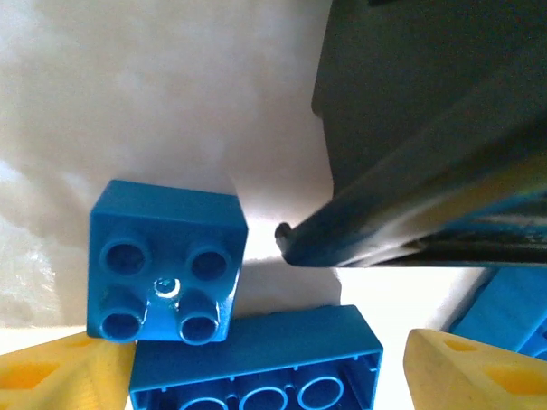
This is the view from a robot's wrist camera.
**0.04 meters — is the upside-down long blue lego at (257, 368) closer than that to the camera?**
nope

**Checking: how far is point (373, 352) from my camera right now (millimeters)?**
94

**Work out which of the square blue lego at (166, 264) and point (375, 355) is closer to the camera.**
square blue lego at (166, 264)

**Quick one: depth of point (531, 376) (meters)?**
0.069

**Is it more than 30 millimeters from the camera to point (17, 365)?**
yep

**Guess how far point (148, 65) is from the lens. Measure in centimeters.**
7.5

